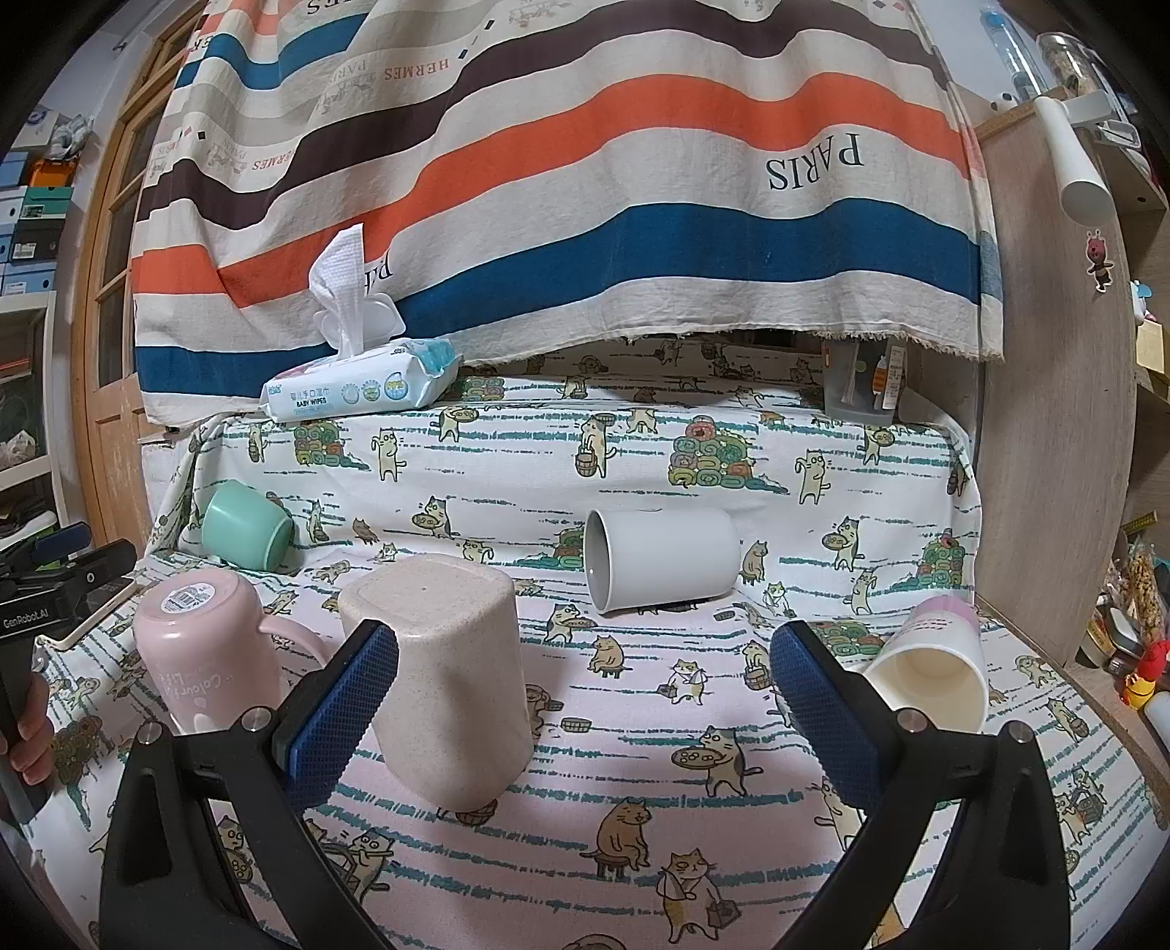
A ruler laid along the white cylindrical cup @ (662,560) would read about 135 millimeters.
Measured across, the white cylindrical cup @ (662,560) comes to 74 millimeters.
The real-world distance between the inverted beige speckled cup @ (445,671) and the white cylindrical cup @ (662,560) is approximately 207 millimeters.
